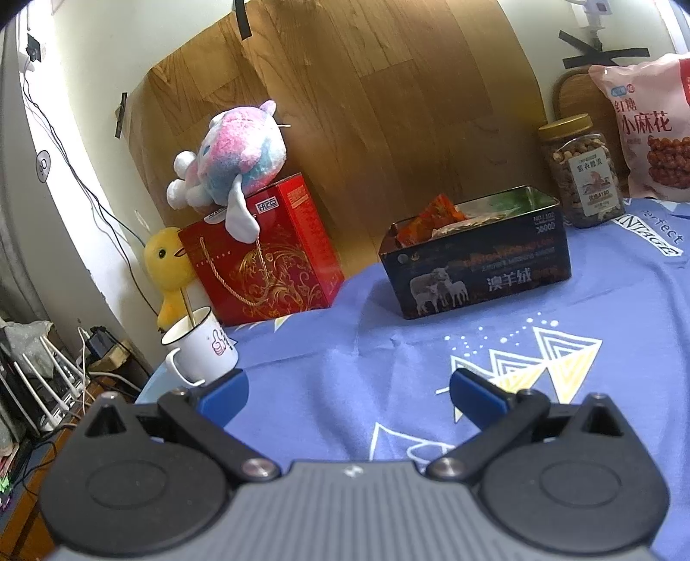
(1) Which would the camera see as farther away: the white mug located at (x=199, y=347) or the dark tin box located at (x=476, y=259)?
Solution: The white mug.
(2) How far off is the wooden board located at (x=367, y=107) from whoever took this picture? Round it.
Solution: 42 cm.
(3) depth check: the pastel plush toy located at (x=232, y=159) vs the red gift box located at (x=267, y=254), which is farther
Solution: The red gift box.
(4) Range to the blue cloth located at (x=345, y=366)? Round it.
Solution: 31 cm.
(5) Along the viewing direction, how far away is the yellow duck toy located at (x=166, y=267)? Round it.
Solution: 47 cm.
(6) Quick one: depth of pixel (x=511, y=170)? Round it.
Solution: 43 cm.
